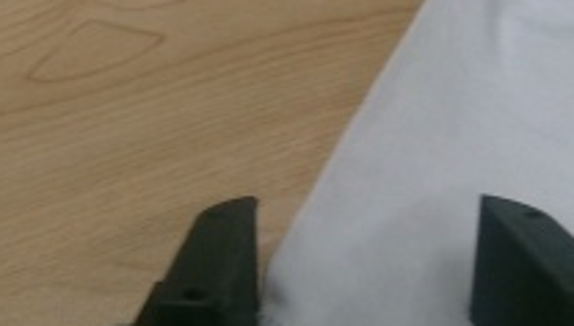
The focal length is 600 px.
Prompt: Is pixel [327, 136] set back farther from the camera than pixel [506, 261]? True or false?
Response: true

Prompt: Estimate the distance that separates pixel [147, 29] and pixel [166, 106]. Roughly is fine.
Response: 0.02m

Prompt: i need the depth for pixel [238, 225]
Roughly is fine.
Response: 0.09m

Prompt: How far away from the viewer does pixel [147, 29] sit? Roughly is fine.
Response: 0.14m

